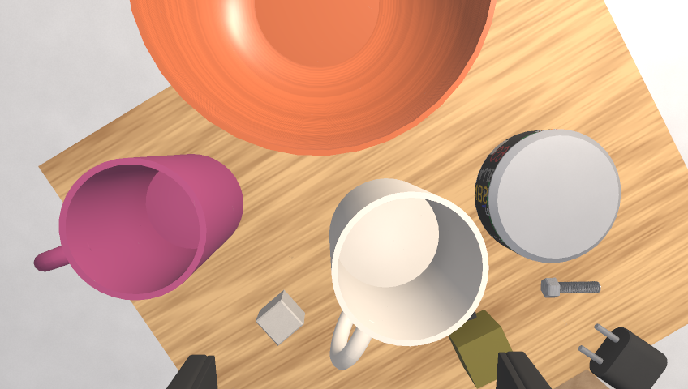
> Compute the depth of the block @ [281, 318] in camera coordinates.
11.7in
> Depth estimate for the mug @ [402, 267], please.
12.4in
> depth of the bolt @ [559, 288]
12.3in
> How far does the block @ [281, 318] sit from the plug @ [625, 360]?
9.3in
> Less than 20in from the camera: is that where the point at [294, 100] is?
Yes
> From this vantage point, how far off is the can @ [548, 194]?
11.1in
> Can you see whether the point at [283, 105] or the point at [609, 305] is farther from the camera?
The point at [609, 305]
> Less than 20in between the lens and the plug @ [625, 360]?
Yes
